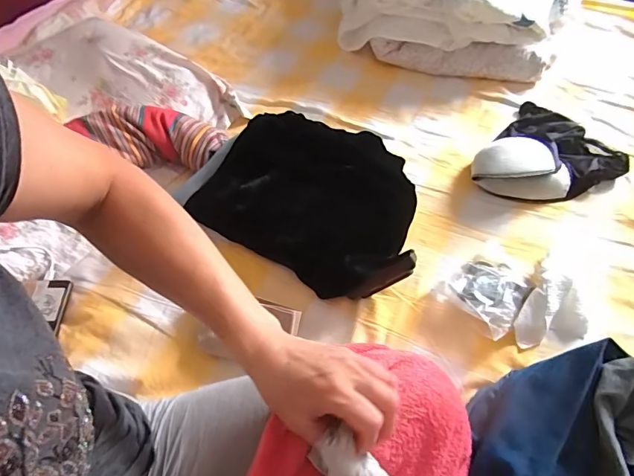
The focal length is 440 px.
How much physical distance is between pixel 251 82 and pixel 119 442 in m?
0.729

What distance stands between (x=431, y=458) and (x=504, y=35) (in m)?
0.802

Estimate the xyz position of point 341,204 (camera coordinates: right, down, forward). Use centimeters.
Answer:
(3.6, -5.0, 64.5)

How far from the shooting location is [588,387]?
1.440 feet

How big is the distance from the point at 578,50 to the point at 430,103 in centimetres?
36.3

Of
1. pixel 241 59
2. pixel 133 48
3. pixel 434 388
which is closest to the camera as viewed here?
pixel 434 388

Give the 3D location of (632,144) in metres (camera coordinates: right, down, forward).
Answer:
(0.552, -0.163, 0.765)

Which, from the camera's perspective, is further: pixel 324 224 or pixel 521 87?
pixel 521 87

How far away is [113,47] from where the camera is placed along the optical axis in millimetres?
831

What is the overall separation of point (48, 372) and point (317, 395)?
0.601 feet

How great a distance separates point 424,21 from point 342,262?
0.575 metres

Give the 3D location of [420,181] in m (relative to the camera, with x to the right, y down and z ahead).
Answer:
(0.175, -0.095, 0.740)

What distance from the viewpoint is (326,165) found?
2.168 feet

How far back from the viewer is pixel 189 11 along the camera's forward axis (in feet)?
3.434

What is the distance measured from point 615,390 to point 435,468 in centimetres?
19.8

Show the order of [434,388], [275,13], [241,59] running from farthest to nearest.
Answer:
[275,13] > [241,59] > [434,388]

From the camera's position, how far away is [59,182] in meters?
0.309

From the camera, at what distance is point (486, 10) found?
2.641 ft

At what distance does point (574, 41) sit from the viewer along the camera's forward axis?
3.148 ft

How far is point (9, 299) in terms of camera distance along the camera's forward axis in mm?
257

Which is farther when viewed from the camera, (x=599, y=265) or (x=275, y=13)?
(x=275, y=13)

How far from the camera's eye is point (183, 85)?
813 millimetres

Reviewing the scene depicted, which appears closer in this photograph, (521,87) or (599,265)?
(599,265)
